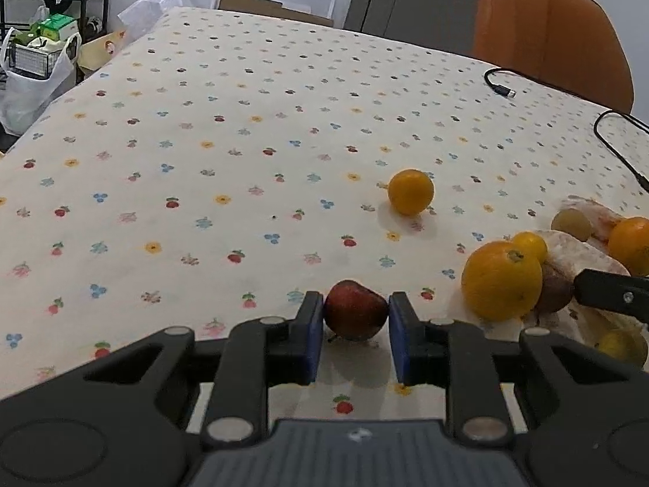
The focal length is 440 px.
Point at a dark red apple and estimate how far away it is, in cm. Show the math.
Location: (356, 310)
Endpoints: (326, 298), (381, 328)
Size in pixels = √((381 − 326)² + (328 − 298)²) = 63 px
True size ≈ 2.3 cm
Depth = focal length × true size / size in pixels = 440 × 2.3 / 63 = 16.1 cm
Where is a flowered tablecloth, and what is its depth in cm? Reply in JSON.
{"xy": [223, 160], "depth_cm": 23.8}
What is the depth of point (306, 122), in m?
0.297
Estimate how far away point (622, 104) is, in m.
0.769
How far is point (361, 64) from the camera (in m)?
0.415
